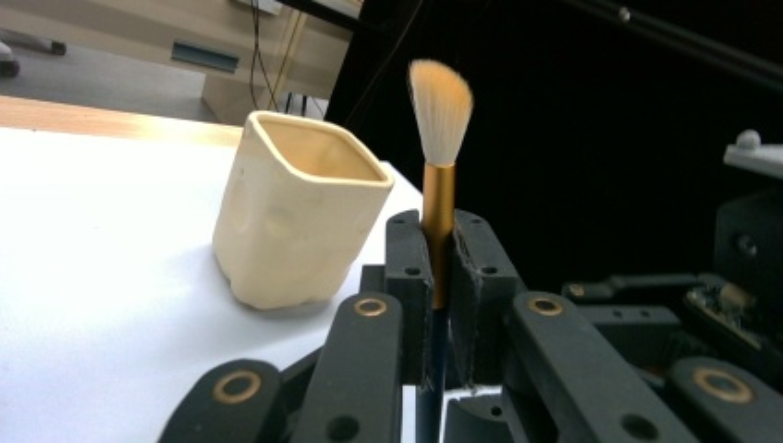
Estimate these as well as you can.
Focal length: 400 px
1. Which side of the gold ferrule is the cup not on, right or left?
Right
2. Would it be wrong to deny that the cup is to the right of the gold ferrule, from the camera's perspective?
No
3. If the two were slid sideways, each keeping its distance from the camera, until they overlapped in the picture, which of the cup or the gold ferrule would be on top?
The gold ferrule
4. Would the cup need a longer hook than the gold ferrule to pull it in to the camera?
Yes
